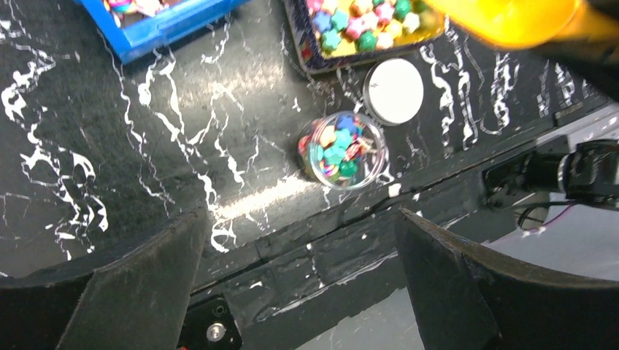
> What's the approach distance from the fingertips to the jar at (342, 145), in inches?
About 6.4 in
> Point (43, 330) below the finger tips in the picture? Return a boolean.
True
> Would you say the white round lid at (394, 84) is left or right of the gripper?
Right
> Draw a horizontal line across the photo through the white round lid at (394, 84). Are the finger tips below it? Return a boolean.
True
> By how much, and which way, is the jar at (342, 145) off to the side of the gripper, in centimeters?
Right by 4.4 cm
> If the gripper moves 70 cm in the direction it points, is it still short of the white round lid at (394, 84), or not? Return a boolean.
False
